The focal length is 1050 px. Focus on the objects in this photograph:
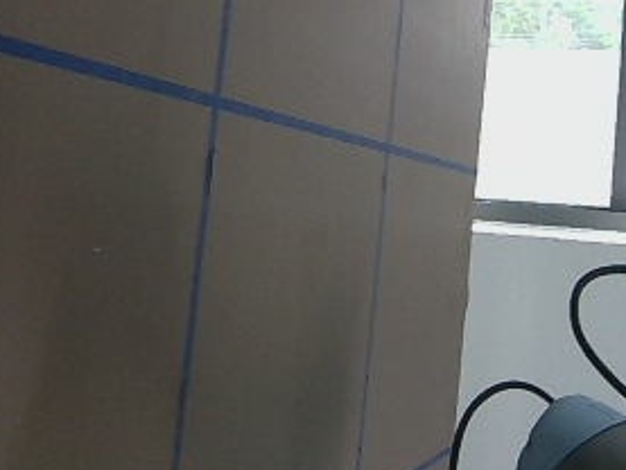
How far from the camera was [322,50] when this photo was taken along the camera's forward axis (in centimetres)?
97.8

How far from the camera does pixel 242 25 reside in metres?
0.836

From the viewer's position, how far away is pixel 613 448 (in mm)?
665

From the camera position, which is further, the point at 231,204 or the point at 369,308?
the point at 369,308

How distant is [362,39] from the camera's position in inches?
42.13

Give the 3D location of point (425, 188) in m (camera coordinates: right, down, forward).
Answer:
(0.140, -0.057, 1.300)

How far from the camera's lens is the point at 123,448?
0.745 metres

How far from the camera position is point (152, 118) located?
0.732 metres

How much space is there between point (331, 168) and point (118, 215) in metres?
0.355

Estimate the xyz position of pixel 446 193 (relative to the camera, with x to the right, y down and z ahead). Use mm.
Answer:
(176, -55, 1381)

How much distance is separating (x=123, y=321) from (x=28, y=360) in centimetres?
9.7

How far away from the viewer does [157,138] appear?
741 millimetres

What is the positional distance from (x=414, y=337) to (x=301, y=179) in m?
0.413

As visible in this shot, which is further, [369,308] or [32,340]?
[369,308]

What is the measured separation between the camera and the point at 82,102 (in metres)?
0.658

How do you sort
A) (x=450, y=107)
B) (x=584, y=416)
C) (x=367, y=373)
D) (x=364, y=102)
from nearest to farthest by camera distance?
(x=584, y=416) < (x=364, y=102) < (x=367, y=373) < (x=450, y=107)

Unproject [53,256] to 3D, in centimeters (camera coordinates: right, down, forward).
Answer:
(-15.7, 1.2, 65.1)

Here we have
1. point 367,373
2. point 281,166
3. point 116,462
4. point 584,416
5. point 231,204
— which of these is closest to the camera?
point 584,416

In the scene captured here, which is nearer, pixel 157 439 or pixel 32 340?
pixel 32 340

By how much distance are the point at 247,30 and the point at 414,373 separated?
614 mm

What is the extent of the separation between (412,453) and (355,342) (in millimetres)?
278

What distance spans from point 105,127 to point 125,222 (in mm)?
69

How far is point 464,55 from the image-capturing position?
4.609 ft
